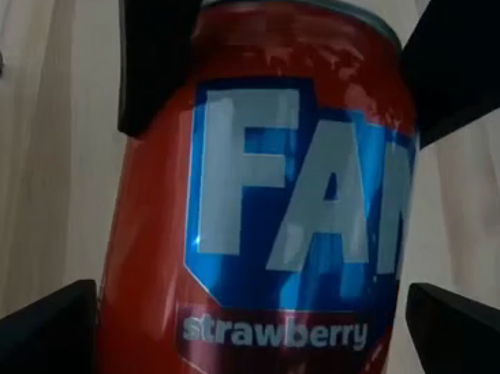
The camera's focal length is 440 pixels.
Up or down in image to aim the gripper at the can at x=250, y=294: up
